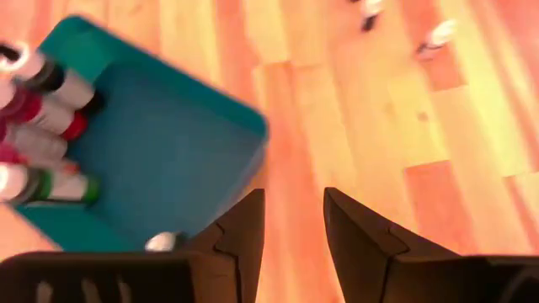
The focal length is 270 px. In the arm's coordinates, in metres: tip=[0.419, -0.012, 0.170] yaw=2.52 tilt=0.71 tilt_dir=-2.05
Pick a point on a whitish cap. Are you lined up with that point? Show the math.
Whitish cap: at (13, 172)
Where the gripper would land if lowered straight down: (303, 232)
Gap right in the image ≈ -0.223 m
Gap up in the image ≈ 0.040 m
Image right, in the arm's axes = (cos(yaw), sin(yaw)) = (cos(2.52), sin(2.52)) = (-0.813, 0.582)
Image up, in the arm's axes = (-sin(yaw), cos(yaw)) = (-0.582, -0.813)
Move = gap right × image right + gap up × image up = -0.223 × (-0.813, 0.582) + 0.040 × (-0.582, -0.813) = (0.158, -0.162) m
Target = tip + move = (0.419, -0.012) + (0.158, -0.162) = (0.577, -0.174) m
Distance to move = √(0.158² + (-0.162)²) = 0.226 m
Lined up (within 0.02 m)? 0.226 ≥ 0.02, so no
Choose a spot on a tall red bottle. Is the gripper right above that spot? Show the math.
Tall red bottle: at (25, 108)
Where the gripper would land if lowered straight down: (303, 232)
Gap right in the image ≈ -0.250 m
Gap up in the image ≈ 0.106 m
Image right, in the arm's axes = (cos(yaw), sin(yaw)) = (cos(2.52), sin(2.52)) = (-0.813, 0.582)
Image up, in the arm's axes = (-sin(yaw), cos(yaw)) = (-0.582, -0.813)
Move = gap right × image right + gap up × image up = -0.250 × (-0.813, 0.582) + 0.106 × (-0.582, -0.813) = (0.142, -0.232) m
Target = tip + move = (0.419, -0.012) + (0.142, -0.232) = (0.561, -0.244) m
Distance to move = √(0.142² + (-0.232)²) = 0.272 m
Lined up (within 0.02 m)? 0.272 ≥ 0.02, so no
